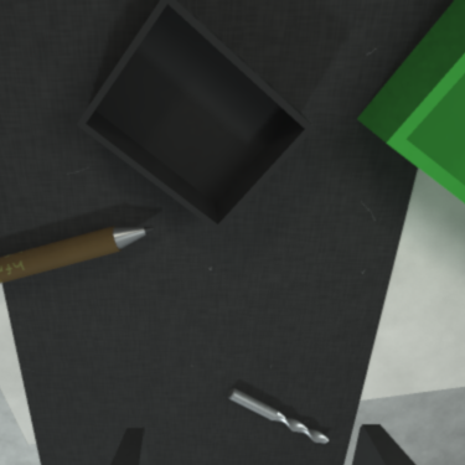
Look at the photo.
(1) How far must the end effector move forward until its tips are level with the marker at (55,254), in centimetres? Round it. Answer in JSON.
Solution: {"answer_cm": 25}
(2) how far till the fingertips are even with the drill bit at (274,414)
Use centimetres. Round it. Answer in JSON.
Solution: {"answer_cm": 26}
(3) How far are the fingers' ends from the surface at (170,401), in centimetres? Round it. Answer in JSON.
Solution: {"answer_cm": 36}
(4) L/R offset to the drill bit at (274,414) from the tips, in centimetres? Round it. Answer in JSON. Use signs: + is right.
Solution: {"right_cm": 7}
